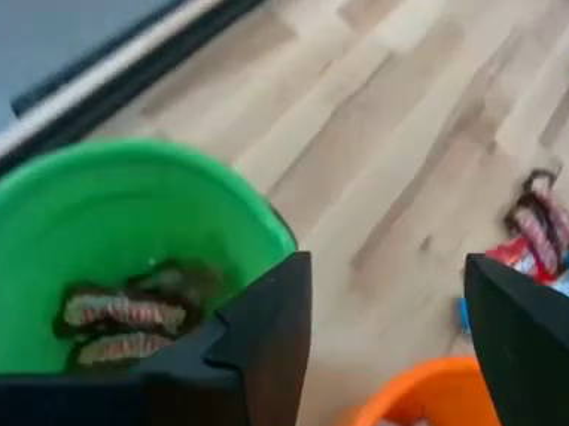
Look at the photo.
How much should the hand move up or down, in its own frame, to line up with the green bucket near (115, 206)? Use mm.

Down by 55 mm

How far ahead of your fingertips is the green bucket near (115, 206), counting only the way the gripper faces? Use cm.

Around 17.6 cm

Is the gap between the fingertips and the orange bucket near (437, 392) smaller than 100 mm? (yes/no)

No

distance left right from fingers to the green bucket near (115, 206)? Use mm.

Left by 153 mm

